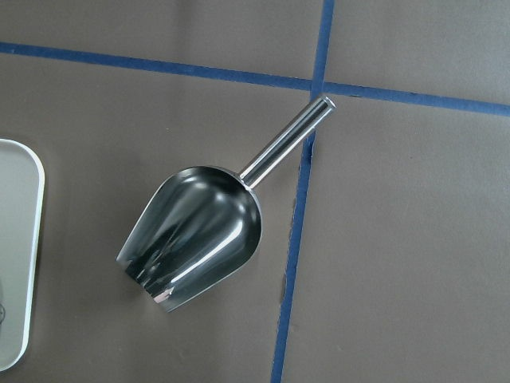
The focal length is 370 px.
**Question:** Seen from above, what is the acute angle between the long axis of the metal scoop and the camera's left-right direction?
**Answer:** around 42 deg

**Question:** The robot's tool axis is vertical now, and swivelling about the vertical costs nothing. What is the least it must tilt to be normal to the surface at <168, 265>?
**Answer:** around 13 deg

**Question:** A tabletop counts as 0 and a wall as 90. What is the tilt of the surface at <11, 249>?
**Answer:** around 2 deg

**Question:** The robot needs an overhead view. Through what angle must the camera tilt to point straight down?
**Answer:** around 4 deg

